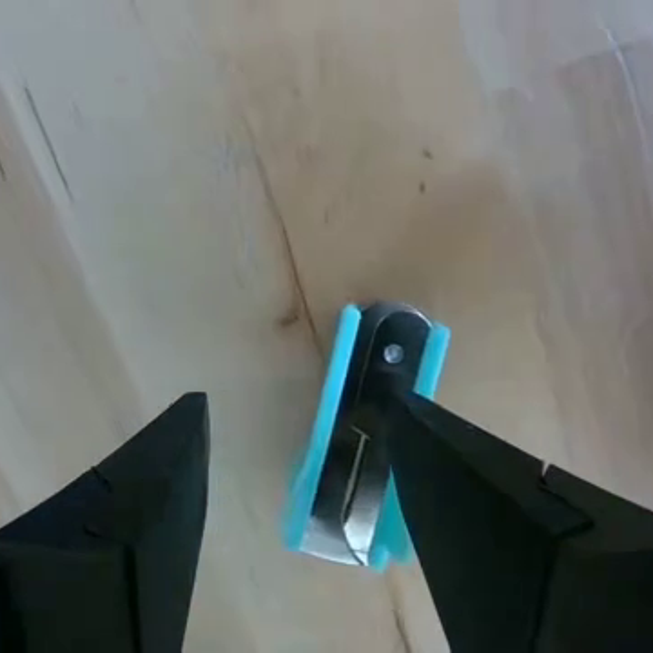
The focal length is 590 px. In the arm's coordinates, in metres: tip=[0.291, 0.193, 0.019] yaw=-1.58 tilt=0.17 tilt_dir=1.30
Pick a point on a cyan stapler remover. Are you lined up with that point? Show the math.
Cyan stapler remover: at (360, 452)
Spot straight below the gripper: (317, 400)
Gap right in the image ≈ 0.009 m
Gap up in the image ≈ -0.010 m
Image right, in the arm's axes = (cos(yaw), sin(yaw)) = (cos(-1.58), sin(-1.58)) = (-0.009, -1.000)
Image up, in the arm's axes = (-sin(yaw), cos(yaw)) = (1.000, -0.009)
Move = gap right × image right + gap up × image up = 0.009 × (-0.009, -1.000) + (-0.010) × (1.000, -0.009) = (-0.010, -0.009) m
New position = tip + move = (0.291, 0.193) + (-0.010, -0.009) = (0.281, 0.184) m
Length of the move = √((-0.010)² + (-0.009)²) = 0.013 m
Lined up (within 0.02 m)? 0.013 < 0.02, so yes
